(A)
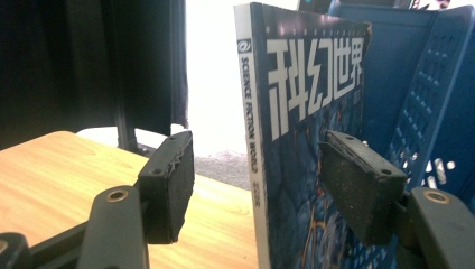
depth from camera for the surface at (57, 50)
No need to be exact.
About 1.17 m.

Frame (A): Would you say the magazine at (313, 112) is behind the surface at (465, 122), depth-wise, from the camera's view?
No.

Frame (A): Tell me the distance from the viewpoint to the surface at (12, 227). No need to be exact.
About 0.30 m.

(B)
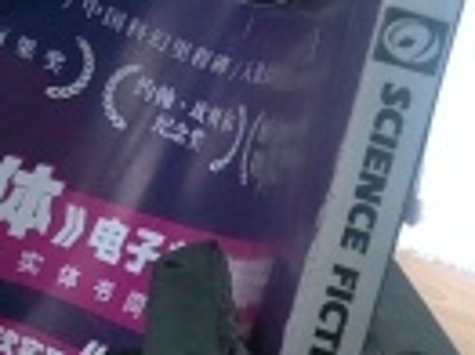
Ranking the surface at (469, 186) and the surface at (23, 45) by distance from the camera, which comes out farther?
The surface at (469, 186).

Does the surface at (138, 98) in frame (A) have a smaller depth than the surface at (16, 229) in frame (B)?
No.

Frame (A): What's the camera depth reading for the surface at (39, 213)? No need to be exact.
About 0.32 m.

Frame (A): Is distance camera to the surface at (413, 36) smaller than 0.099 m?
No.

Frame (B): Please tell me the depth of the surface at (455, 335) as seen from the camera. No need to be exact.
About 0.47 m.

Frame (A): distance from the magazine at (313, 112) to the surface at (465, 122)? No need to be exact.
About 0.20 m.

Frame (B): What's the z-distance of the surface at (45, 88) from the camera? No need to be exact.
About 0.17 m.

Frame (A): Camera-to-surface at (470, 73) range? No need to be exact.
About 0.21 m.

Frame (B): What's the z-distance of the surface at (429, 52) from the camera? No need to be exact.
About 0.07 m.

